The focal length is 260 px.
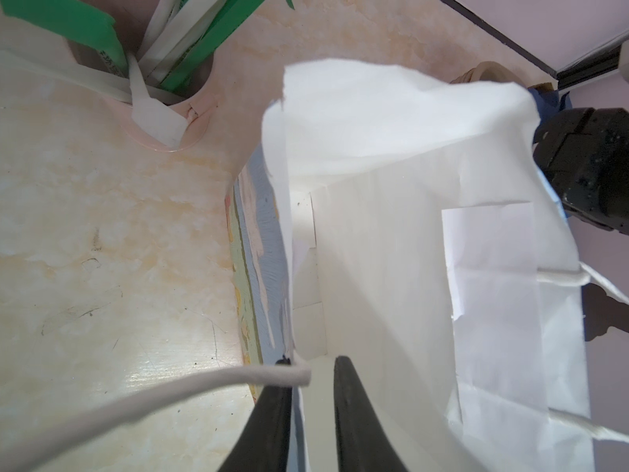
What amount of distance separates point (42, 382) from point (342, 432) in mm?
329

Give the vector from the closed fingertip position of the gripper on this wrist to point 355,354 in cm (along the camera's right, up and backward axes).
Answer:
(4.6, -7.2, -19.3)

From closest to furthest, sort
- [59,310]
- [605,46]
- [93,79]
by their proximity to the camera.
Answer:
[93,79] → [59,310] → [605,46]

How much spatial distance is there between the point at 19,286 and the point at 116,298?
0.247 ft

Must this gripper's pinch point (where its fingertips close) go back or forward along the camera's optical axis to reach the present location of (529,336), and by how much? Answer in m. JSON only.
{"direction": "forward", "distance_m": 0.039}

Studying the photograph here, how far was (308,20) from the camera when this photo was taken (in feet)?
1.149

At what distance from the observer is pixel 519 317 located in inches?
5.38

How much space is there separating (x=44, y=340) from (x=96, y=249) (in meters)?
0.088

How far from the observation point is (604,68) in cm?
58.5

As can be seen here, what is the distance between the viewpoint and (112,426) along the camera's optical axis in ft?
0.883

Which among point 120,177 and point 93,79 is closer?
point 93,79

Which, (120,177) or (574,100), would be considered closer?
(120,177)

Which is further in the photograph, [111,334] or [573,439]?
[111,334]

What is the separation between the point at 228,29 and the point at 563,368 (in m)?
0.266

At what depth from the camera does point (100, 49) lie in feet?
0.339

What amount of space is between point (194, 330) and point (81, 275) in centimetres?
12.1

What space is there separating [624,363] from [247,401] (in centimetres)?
72.7

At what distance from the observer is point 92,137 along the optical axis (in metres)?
0.257

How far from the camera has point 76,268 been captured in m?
0.256

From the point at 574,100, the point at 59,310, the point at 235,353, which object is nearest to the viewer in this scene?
the point at 59,310

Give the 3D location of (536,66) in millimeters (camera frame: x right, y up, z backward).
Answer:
(508, 363, -595)

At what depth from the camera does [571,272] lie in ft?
0.385

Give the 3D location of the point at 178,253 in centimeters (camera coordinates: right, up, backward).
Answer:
(-15.1, -1.8, -29.2)

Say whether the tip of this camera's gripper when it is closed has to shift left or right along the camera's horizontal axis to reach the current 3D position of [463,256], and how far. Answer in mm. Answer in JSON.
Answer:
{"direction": "right", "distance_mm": 88}

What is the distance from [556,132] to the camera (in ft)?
0.691

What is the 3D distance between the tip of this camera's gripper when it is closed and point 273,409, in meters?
0.027

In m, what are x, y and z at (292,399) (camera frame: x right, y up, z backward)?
(-0.007, -0.047, -0.083)
